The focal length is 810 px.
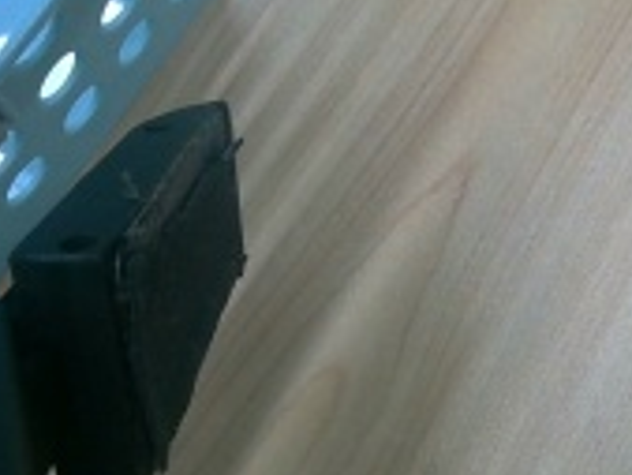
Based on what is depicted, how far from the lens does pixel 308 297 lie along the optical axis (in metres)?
0.162

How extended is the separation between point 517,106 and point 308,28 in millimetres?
48

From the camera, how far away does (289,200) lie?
166 mm

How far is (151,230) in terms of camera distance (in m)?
0.080

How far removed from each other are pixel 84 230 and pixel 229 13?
104 mm

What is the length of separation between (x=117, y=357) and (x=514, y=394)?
102mm

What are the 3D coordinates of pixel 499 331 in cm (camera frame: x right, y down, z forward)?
(3.7, 1.9, 16.1)

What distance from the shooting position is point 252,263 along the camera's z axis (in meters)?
0.164

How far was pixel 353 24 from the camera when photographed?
172 mm

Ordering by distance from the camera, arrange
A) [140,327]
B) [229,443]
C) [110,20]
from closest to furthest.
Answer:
[140,327], [110,20], [229,443]

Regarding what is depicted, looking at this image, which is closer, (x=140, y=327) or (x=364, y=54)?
(x=140, y=327)

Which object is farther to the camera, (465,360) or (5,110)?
(465,360)

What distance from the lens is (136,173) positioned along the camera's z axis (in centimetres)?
8.9

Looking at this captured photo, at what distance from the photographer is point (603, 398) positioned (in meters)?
0.159

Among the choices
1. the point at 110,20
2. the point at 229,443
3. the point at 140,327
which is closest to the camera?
the point at 140,327

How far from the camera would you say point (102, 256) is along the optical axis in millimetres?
74

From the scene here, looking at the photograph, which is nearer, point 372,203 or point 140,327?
point 140,327

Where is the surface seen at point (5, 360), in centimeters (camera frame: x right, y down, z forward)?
(-2.5, 1.0, 7.1)

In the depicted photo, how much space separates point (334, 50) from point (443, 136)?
0.029 m

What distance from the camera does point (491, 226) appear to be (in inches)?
6.48

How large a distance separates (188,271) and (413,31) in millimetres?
101

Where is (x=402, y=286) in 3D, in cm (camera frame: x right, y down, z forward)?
(1.8, 1.0, 16.3)

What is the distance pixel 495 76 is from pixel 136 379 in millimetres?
117
